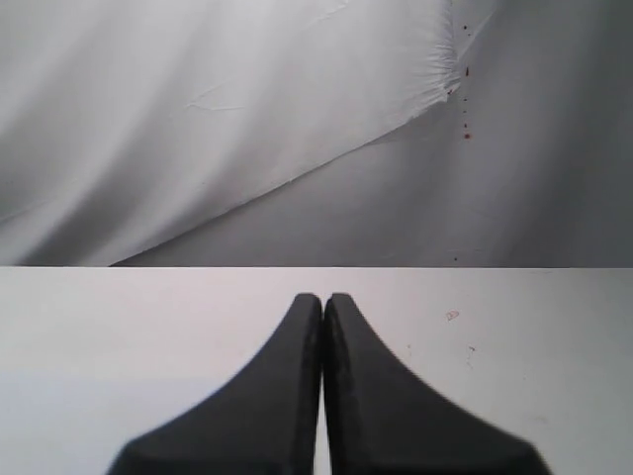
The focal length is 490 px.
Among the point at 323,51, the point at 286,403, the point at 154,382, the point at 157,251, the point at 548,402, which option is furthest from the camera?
the point at 157,251

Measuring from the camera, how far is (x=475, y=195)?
949 mm

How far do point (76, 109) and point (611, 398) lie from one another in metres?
0.984

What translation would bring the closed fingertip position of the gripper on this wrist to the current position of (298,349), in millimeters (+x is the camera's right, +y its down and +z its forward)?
(-5, -10, -32)

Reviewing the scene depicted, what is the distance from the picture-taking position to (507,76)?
0.872 m

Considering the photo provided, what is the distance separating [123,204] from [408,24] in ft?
2.216

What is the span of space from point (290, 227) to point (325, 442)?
627 millimetres

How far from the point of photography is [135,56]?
3.039 ft

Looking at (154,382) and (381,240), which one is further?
(381,240)

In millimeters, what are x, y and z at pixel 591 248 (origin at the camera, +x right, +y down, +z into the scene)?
(532, 58, 949)

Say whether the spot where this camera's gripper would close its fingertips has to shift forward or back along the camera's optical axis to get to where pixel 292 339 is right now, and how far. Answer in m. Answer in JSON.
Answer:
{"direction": "back", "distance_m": 0.028}

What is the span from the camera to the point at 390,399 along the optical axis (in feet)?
0.232

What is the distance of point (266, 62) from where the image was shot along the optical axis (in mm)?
904

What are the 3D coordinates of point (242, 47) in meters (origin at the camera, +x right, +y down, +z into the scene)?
(-0.134, -0.314, 0.901)

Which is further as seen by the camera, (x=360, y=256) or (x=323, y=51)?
(x=360, y=256)

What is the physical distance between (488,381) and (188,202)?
723mm

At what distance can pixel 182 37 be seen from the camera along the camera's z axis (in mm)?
907

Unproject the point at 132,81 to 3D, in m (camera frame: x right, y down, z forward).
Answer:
(-0.352, -0.263, 0.942)

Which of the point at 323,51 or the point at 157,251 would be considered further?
the point at 157,251

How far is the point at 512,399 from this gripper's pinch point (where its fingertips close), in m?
0.386

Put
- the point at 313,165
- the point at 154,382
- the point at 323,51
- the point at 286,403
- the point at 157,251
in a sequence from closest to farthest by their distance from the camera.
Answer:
1. the point at 286,403
2. the point at 154,382
3. the point at 323,51
4. the point at 313,165
5. the point at 157,251

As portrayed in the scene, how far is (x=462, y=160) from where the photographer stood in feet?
3.048

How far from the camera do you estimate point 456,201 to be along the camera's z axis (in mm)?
957

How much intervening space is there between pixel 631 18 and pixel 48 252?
4.013 feet

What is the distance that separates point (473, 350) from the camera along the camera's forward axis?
1.679 feet

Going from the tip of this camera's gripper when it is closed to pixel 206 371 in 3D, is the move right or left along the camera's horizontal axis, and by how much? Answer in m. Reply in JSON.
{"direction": "left", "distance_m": 0.114}

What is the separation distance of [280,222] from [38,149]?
1.706 feet
